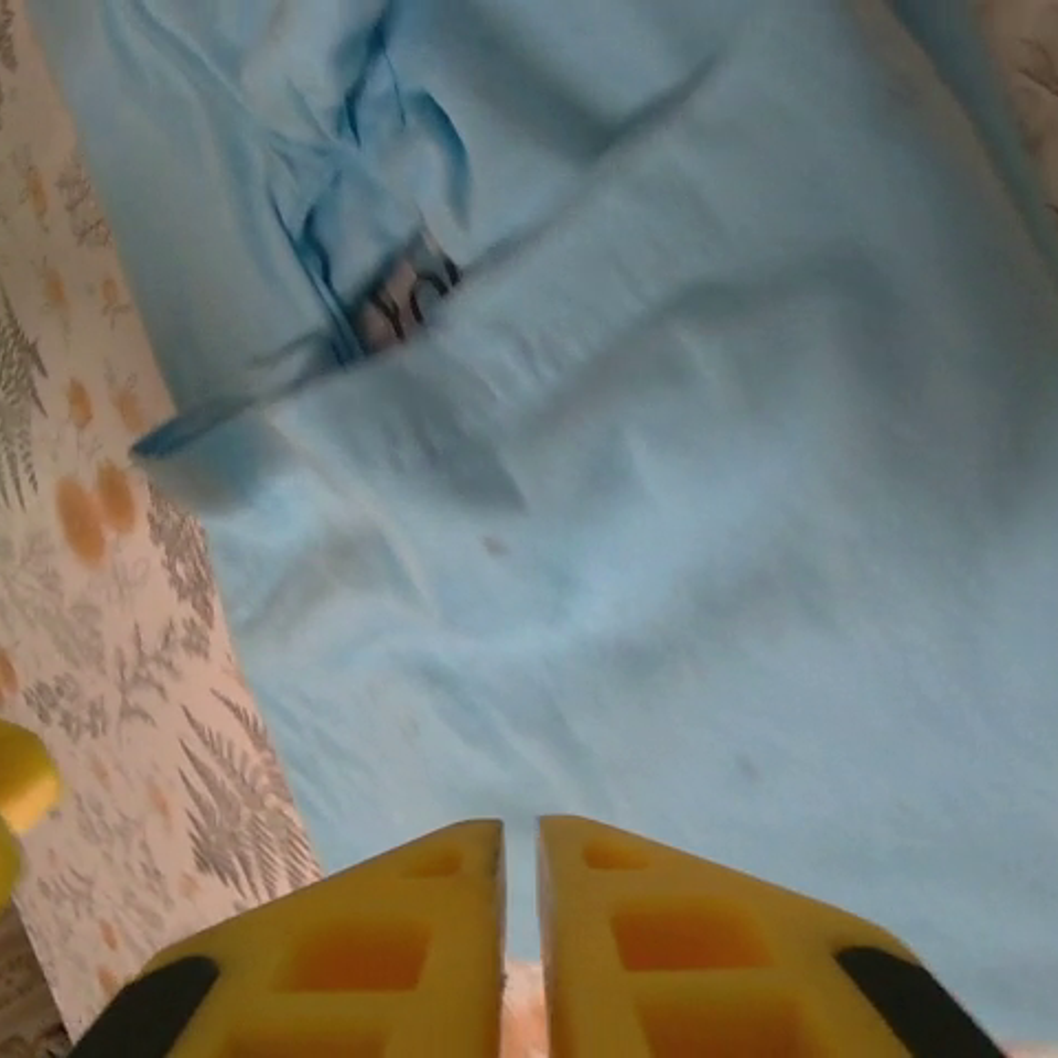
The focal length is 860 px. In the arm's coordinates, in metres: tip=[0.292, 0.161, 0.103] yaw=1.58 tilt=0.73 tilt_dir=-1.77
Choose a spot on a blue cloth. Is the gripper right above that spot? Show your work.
Blue cloth: at (737, 538)
Where the gripper would land: (824, 620)
Gap right in the picture ~ -0.016 m
Gap up in the picture ~ 0.012 m
Picture right, in the arm's axes = (cos(yaw), sin(yaw)) = (cos(1.58), sin(1.58)) = (-0.009, 1.000)
Picture up, in the arm's axes = (-sin(yaw), cos(yaw)) = (-1.000, -0.009)
Move = gap right * picture right + gap up * picture up = -0.016 * (-0.009, 1.000) + 0.012 * (-1.000, -0.009) = (-0.012, -0.016) m
Goal = tip + move = (0.292, 0.161) + (-0.012, -0.016) = (0.280, 0.145) m
Distance to move = sqrt((-0.012)**2 + (-0.016)**2) = 0.02000 m
Lined up (within 0.02 m)? 0.02000 >= 0.02, so no
